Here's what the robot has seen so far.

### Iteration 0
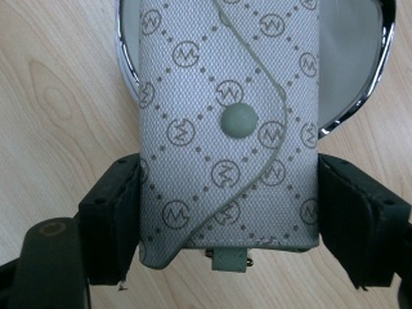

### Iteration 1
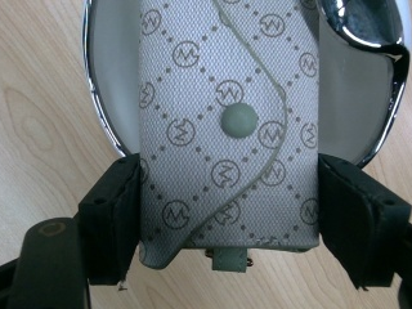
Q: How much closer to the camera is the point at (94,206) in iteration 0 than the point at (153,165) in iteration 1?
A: 2.0 centimeters.
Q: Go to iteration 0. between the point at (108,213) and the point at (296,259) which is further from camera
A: The point at (296,259).
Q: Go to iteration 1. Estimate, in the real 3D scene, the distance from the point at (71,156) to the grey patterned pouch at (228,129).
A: 14.0 centimeters.
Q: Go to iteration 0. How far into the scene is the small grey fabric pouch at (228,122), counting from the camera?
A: 8.3 centimeters.
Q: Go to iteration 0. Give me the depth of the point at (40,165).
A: 19.1 centimeters.
